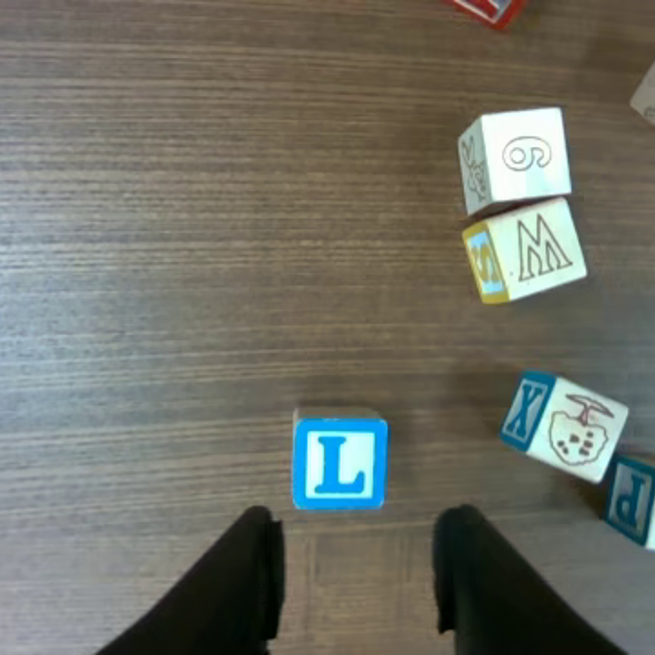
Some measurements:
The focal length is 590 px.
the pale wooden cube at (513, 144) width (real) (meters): 0.039
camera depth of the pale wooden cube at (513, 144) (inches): 8.1
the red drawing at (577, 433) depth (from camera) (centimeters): 20.8
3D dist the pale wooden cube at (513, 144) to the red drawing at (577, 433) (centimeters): 10.4
